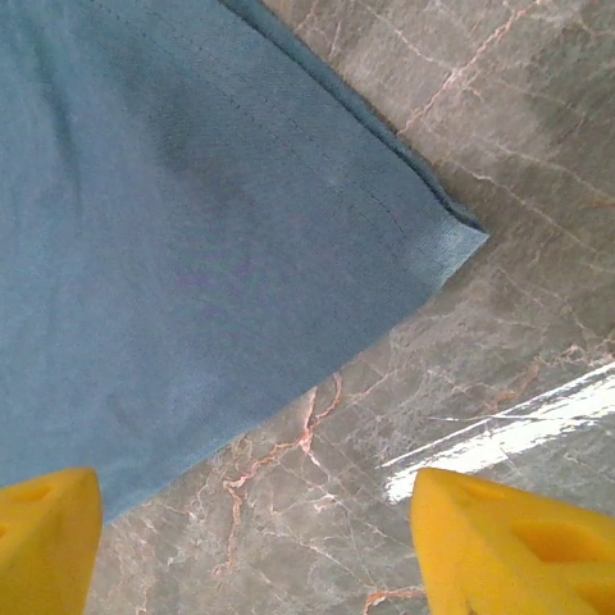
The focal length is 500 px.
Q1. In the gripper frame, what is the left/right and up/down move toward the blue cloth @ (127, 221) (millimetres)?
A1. Left: 45 mm and up: 21 mm.

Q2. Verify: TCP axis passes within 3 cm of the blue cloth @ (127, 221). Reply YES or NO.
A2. NO.

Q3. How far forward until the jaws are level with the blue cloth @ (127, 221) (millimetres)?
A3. About 103 mm.

